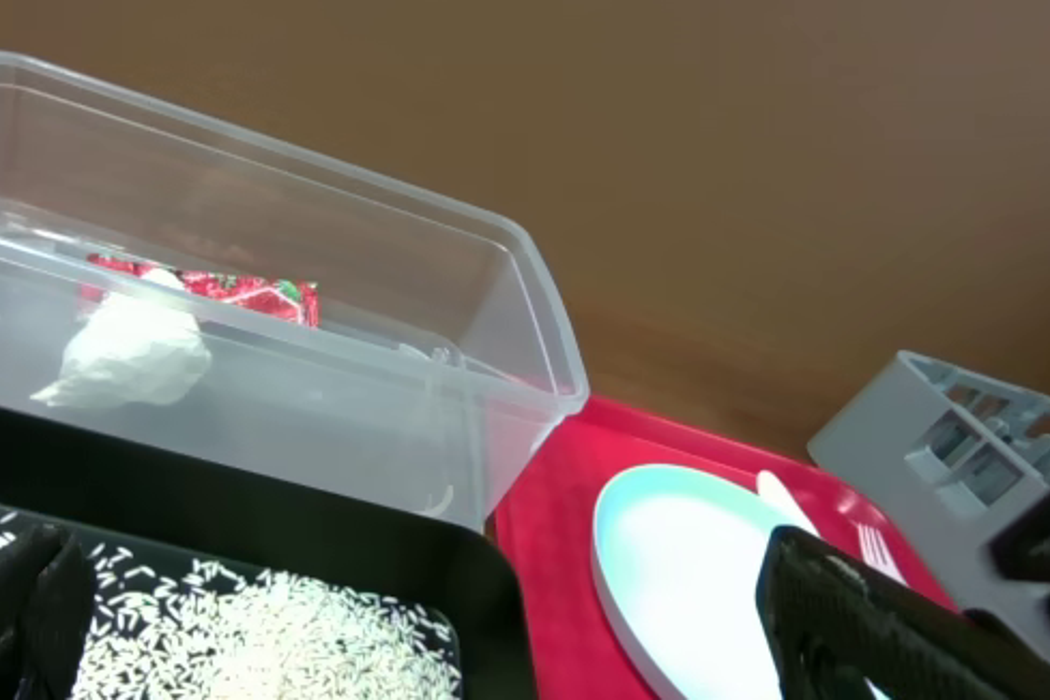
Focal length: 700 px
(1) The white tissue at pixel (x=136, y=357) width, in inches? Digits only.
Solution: 2
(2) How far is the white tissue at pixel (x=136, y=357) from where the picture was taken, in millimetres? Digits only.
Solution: 257
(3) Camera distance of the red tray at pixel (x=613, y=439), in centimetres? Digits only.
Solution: 46
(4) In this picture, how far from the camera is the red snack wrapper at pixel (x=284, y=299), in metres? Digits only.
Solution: 0.42
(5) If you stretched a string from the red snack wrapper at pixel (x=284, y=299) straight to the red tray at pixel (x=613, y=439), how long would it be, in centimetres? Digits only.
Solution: 23
